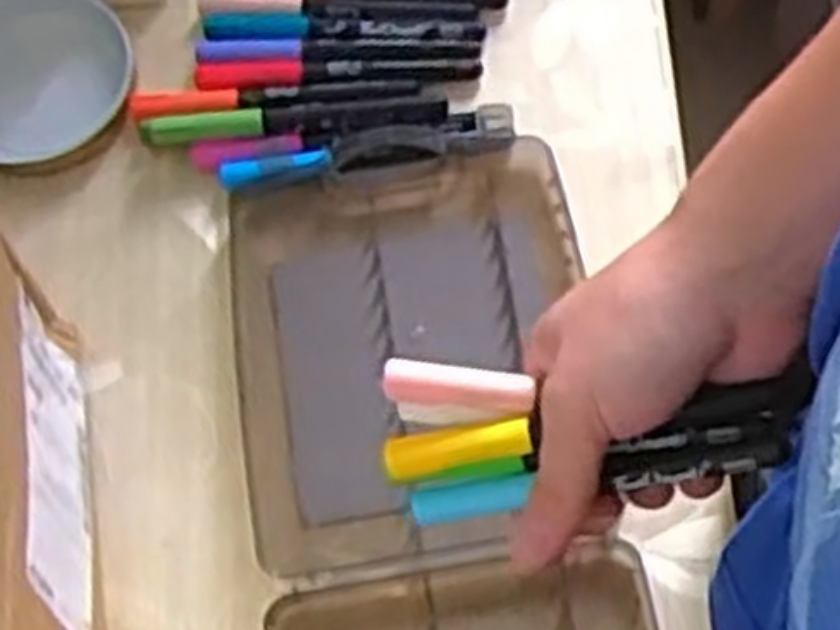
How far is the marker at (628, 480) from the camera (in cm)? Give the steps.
Opposite edges: (408, 507), (787, 442)
Physical size across the view ≈ 12.8 cm
Size in the image = √((787 - 408)² + (507 - 442)²) = 385 px
Focal length ≈ 1340 px
Depth = focal length · physical size / size in the image = 1340 · 12.8 / 385 = 44.6 cm
